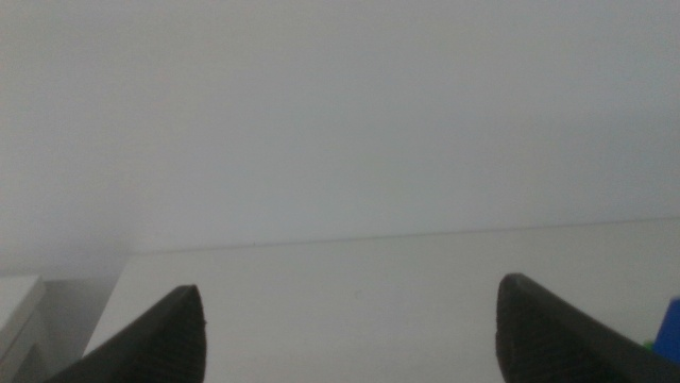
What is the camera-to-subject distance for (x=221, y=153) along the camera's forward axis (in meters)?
0.623

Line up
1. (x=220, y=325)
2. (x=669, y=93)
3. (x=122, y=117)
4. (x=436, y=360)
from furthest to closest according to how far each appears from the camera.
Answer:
1. (x=669, y=93)
2. (x=122, y=117)
3. (x=220, y=325)
4. (x=436, y=360)

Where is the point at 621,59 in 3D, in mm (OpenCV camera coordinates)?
(364, -172, 626)

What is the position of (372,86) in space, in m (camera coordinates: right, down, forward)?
(0.041, -0.132, 0.607)

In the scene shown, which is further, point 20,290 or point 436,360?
point 20,290

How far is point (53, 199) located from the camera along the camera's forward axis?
2.054 feet

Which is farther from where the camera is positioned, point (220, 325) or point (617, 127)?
point (617, 127)

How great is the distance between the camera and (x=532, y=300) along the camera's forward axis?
0.326ft

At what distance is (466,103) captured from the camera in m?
0.628

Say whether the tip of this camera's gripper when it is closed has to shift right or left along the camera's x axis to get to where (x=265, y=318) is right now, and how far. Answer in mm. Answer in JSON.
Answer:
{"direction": "left", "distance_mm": 90}

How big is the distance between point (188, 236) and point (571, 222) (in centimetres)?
55.1

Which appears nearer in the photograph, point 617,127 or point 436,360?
point 436,360

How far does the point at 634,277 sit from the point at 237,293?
0.497 m

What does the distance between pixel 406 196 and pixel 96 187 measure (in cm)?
41.1

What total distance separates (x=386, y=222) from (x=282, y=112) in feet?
0.709

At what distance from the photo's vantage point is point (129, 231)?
656 mm

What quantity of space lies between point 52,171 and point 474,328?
1.792ft

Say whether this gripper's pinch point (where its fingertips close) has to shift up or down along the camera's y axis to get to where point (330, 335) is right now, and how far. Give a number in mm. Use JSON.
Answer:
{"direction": "down", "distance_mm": 127}

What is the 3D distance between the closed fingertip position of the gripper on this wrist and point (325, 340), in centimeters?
42.1

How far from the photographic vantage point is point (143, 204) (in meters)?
0.642

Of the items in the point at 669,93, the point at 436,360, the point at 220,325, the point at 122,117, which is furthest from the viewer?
the point at 669,93

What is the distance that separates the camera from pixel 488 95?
2.055ft

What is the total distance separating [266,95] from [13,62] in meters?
0.289

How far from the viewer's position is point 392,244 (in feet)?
2.257

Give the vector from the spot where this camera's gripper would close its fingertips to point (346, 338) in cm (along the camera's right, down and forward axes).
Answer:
(0.4, 12.8, 40.3)

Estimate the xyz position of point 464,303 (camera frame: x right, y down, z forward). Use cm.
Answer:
(14.8, 13.3, 57.0)

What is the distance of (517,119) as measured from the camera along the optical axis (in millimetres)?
643
